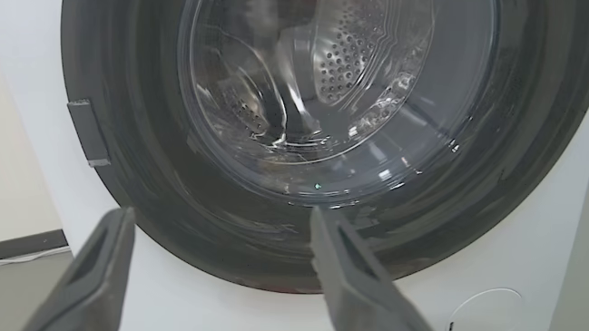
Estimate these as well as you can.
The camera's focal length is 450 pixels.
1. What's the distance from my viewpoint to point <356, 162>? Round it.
50 centimetres
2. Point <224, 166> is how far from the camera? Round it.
46 centimetres
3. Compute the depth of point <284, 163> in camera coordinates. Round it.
49 centimetres
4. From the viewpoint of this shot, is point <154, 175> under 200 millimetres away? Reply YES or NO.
NO
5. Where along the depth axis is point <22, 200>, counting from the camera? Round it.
101 centimetres
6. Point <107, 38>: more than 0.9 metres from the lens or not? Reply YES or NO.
NO
